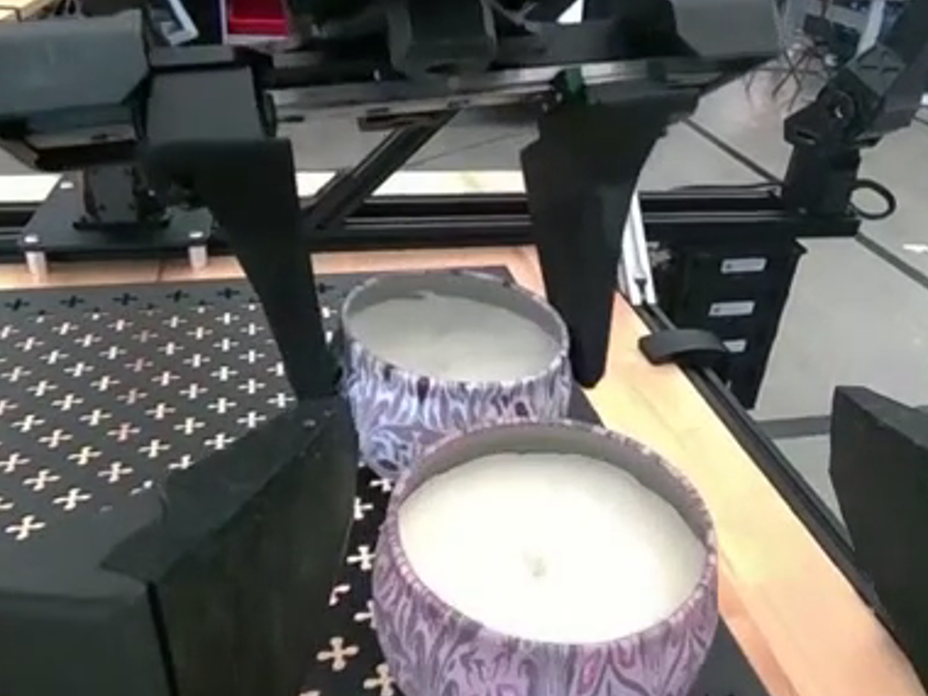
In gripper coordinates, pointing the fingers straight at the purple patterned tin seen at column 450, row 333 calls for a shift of 3.1 cm left and 2.5 cm down.
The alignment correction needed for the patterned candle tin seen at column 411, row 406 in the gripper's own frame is 3.7 cm left and 3.1 cm down.
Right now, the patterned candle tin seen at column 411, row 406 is 8.0 cm from the gripper tips.
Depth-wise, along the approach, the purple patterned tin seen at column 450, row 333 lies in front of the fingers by 9.2 cm.
